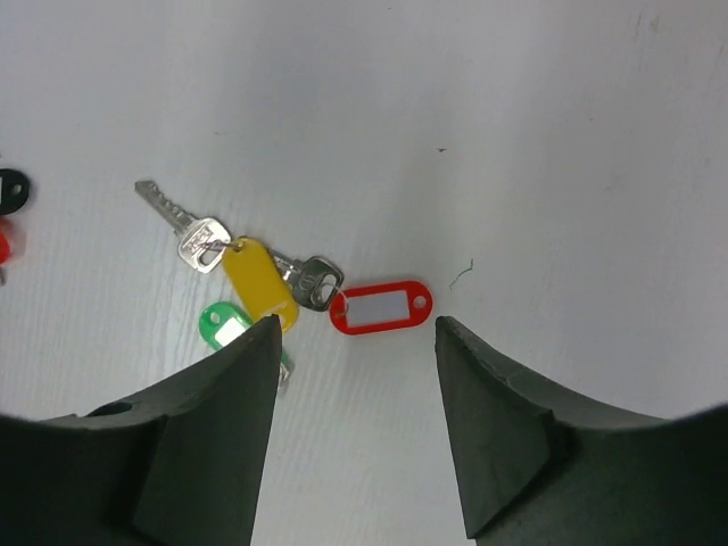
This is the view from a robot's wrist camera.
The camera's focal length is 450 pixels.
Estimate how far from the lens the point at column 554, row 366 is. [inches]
It's about 9 in away.
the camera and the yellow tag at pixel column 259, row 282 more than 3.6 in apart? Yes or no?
Yes.
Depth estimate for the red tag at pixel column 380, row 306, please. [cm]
Maybe 21 cm.
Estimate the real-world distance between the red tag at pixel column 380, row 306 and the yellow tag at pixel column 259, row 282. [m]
Looks like 0.06 m.
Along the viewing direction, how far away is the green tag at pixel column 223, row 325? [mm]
212 mm.
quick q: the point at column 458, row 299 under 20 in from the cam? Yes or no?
Yes.
